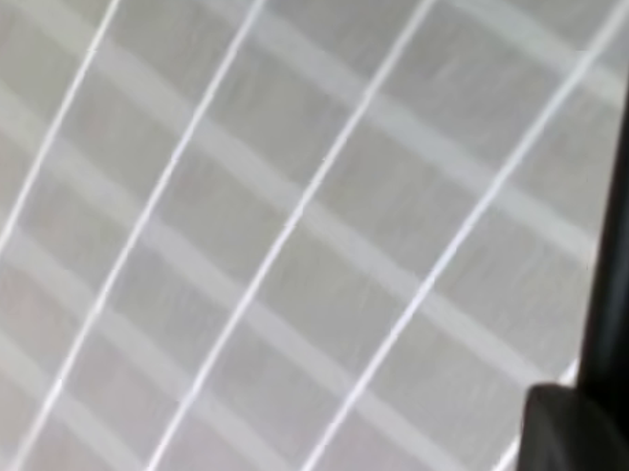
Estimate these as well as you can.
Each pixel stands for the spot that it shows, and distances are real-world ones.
[request] How far apart, point to point, are point (56, 67) and point (580, 182)?
[reply] 7.1 inches
[request] am i right that point (485, 203) is further from camera than point (56, 67)
Yes or no?
[reply] No
[request] How far does point (485, 203) sit from point (295, 167)?
[reply] 2.4 inches
